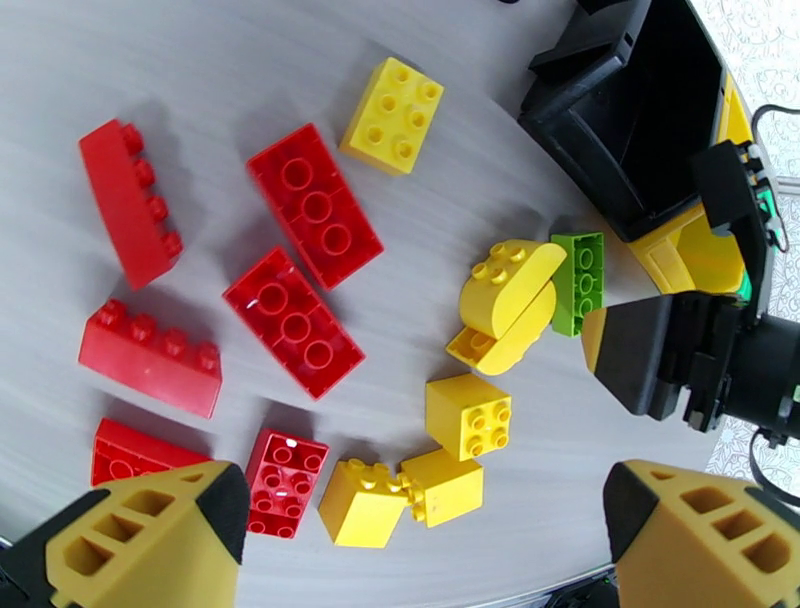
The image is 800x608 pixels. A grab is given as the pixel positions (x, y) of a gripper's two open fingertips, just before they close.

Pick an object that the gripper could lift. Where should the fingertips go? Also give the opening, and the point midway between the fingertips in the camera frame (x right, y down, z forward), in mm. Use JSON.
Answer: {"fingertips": [[215, 323], [374, 212]], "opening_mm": 90, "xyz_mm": [-53, -13, 183]}

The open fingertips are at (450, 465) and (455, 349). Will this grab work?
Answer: Yes

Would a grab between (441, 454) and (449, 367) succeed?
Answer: Yes

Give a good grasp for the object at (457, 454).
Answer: [[417, 458], [493, 358]]

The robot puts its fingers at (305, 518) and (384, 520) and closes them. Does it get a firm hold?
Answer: Yes

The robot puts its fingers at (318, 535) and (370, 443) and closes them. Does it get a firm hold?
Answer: Yes

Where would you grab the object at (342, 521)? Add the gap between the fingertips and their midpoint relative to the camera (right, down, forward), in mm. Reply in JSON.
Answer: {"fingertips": [[337, 548], [379, 429]], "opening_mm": 88, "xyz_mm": [-32, 113, 217]}

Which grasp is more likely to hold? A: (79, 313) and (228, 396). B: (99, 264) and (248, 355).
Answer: A

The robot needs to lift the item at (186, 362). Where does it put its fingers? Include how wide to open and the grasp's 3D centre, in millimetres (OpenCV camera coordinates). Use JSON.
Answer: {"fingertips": [[142, 396], [169, 299]], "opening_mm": 48, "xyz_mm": [-114, 24, 156]}

